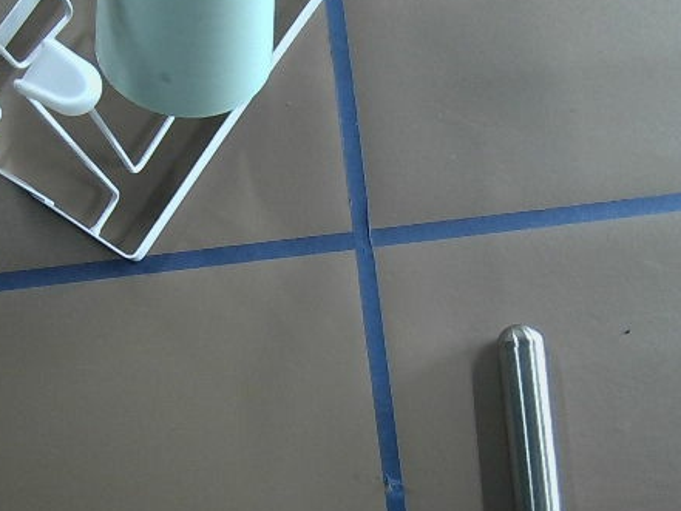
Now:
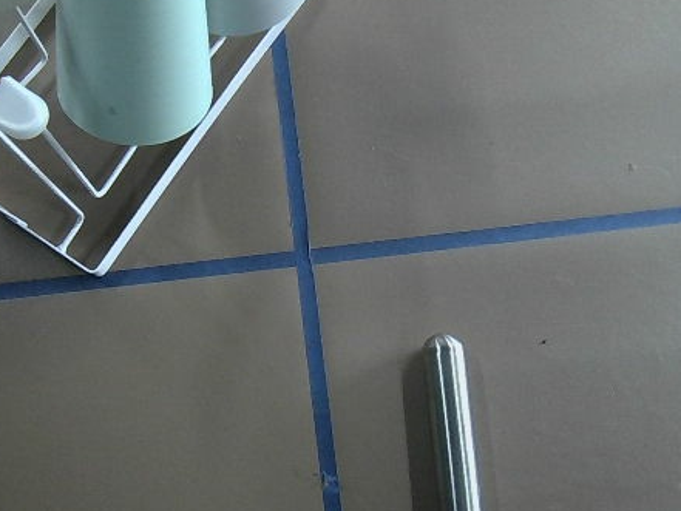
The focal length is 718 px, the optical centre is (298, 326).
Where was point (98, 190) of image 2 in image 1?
[135, 164]
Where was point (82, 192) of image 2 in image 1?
[118, 167]
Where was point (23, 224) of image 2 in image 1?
[51, 203]
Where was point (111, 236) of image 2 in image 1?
[149, 216]
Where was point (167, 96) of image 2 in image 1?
[229, 60]
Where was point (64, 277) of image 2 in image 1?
[96, 262]
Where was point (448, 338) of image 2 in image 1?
[527, 330]
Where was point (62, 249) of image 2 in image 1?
[95, 231]
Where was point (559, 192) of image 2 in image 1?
[646, 165]
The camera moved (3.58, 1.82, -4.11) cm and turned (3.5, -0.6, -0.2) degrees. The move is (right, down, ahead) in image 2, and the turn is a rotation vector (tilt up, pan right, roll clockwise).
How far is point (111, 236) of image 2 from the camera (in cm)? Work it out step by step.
Match in image 1: (149, 216)
Lens distortion: small
With the camera's turn undone = (149, 216) rotated by (-3.5, 0.6, 0.2) degrees = (158, 260)
Disparity in x = 158 − 111 = 47 px
Pixels from centre = 158 − 298 = -140 px
Depth = (focal length × move right − pixels from centre × move ahead) ÷ disparity = (718 × 3.58 − (-140) × (-4.11)) ÷ 47 = (2570.44 − 575.4) ÷ 47 = 1995.04 ÷ 47 = 42.4 cm
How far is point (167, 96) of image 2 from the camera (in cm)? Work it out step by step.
Match in image 1: (229, 60)
Lens distortion: small
With the camera's turn undone = (229, 60) rotated by (-3.5, 0.6, 0.2) degrees = (239, 109)
Disparity in x = 239 − 167 = 72 px
Pixels from centre = 239 − 298 = -59 px
Depth = (focal length × move right − pixels from centre × move ahead) ÷ disparity = (718 × 3.58 − (-59) × (-4.11)) ÷ 72 = (2570.44 − 242.49) ÷ 72 = 2327.95 ÷ 72 = 32.3 cm
